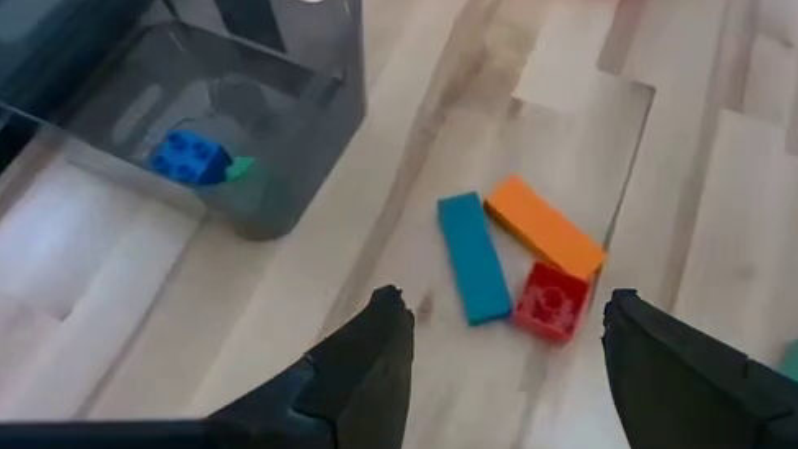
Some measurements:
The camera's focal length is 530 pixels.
If the photo were rotated 90 degrees clockwise, which would be further right: the red block located at [553, 297] or the orange block located at [516, 207]? Format: JSON
=> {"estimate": "the orange block"}
Reading the image from its top edge downward, does the red block located at [553, 297] come before the long blue block located at [462, 217]? Format: JSON
=> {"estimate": "no"}
